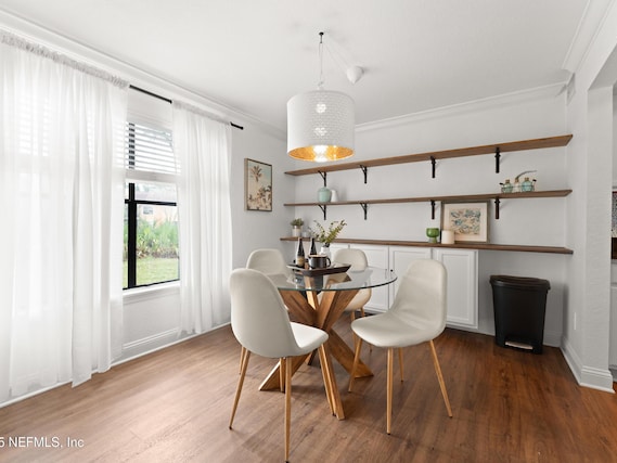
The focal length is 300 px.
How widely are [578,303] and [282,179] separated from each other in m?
3.66

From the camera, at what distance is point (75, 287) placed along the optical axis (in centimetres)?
226

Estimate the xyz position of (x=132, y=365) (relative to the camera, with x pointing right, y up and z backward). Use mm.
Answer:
(-1528, -1170, -2628)

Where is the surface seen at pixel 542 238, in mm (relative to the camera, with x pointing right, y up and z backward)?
(2431, -67, -3076)

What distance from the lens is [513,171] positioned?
3229 mm

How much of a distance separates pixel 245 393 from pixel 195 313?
4.18 ft

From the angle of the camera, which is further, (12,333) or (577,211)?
(577,211)

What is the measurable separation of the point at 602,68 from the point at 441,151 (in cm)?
154

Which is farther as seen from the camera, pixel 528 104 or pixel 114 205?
pixel 528 104

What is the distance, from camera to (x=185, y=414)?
1.94 metres

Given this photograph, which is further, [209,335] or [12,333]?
[209,335]

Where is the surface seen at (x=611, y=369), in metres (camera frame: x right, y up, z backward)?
(2.36, -1.07, -2.31)

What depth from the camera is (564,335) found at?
2.87 meters

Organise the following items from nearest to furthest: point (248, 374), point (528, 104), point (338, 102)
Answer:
1. point (338, 102)
2. point (248, 374)
3. point (528, 104)

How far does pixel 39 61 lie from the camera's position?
212cm

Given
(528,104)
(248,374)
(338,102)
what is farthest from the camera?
(528,104)

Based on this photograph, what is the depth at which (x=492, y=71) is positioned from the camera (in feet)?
8.78

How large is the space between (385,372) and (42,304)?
259cm

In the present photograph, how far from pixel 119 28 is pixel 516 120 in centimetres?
375

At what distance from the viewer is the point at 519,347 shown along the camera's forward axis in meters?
2.86

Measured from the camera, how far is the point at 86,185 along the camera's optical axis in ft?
7.64

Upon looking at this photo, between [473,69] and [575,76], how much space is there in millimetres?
881

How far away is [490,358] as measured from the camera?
2699mm
